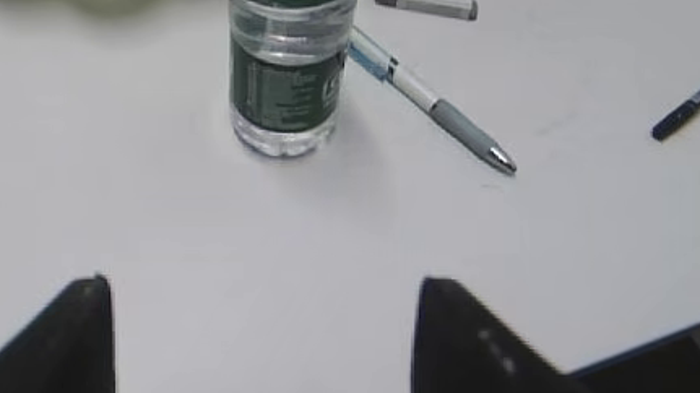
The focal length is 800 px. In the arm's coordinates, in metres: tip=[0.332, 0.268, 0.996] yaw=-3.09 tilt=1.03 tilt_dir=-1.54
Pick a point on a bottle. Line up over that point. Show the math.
Bottle: pixel (288, 21)
Where the gripper would land: below the image
Gap right in the image ~ 0.019 m
Gap up in the image ~ 0.197 m
Image right, in the arm's axes = (cos(yaw), sin(yaw)) = (cos(-3.09), sin(-3.09)) = (-0.999, -0.052)
Image up, in the arm's axes = (-sin(yaw), cos(yaw)) = (0.052, -0.999)
Move = gap right * image right + gap up * image up = 0.019 * (-0.999, -0.052) + 0.197 * (0.052, -0.999) = (-0.009, -0.198) m
Goal = tip + move = (0.332, 0.268) + (-0.009, -0.198) = (0.323, 0.070) m
Length of the move = sqrt((-0.009)**2 + (-0.198)**2) = 0.198 m
Lined up before moving (within 0.02 m)? 0.198 >= 0.02, so no
